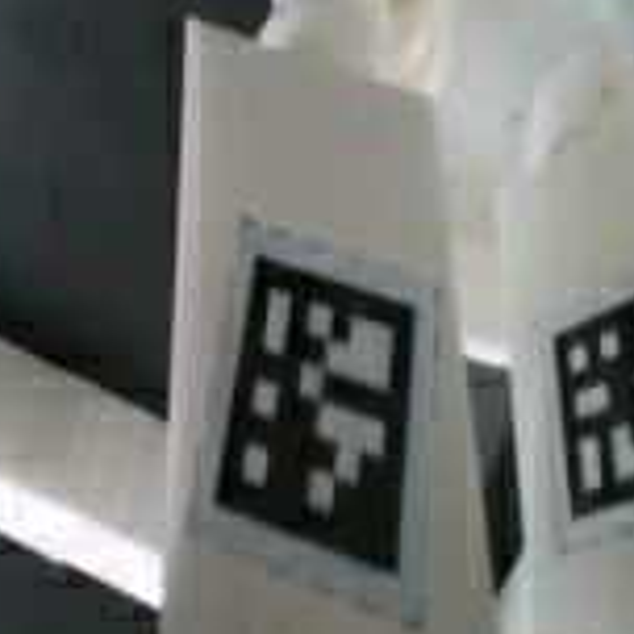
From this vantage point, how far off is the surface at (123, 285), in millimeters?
Roughly 212 millimeters

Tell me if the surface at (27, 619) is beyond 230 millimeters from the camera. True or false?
True

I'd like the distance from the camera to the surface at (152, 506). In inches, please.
Roughly 8.7 inches

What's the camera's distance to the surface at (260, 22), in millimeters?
Roughly 167 millimeters

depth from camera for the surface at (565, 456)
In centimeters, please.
Roughly 12.2 centimeters

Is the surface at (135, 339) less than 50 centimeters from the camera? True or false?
True

